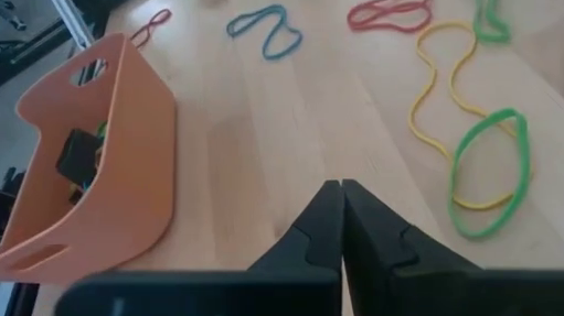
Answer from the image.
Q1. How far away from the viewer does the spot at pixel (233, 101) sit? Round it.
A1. 13 in

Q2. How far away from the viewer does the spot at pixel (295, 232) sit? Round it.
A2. 3 in

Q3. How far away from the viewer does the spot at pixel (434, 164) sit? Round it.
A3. 8 in

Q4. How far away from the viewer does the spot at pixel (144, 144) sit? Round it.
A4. 11 in

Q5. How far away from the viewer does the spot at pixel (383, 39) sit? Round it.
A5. 11 in

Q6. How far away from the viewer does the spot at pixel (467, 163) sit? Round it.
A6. 8 in

